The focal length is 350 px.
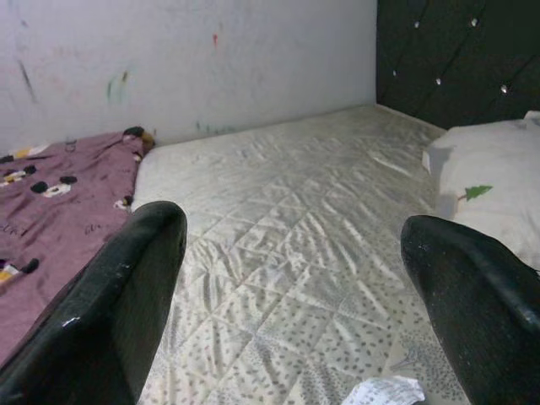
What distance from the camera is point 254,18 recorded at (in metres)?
1.32

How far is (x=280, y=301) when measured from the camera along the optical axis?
604mm

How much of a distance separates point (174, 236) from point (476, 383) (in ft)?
0.25

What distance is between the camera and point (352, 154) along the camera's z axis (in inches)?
43.77

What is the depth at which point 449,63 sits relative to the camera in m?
1.10

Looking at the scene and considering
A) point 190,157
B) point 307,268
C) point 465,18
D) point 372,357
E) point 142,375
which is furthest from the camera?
point 190,157

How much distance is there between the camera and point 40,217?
943 millimetres

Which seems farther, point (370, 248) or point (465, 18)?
point (465, 18)

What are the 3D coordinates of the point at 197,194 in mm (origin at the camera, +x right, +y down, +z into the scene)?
(-220, -23, 1001)

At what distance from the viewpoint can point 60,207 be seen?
0.98 meters

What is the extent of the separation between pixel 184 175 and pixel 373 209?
0.62m

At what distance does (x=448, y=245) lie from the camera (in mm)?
79

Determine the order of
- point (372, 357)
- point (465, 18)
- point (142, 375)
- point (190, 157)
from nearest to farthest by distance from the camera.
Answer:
point (142, 375), point (372, 357), point (465, 18), point (190, 157)

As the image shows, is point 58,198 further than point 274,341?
Yes

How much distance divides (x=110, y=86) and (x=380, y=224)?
1.12 m

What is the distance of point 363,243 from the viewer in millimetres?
718

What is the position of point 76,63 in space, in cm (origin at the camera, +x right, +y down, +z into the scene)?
(-71.6, -50.8, 124.7)

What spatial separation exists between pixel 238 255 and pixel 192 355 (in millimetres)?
244

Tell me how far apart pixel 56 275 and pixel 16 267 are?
0.13 metres

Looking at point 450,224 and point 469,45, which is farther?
point 469,45

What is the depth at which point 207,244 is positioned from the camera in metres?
0.78

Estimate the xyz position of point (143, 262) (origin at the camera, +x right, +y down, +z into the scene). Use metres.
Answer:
(-0.027, 0.013, 0.071)

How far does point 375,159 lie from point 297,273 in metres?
0.55
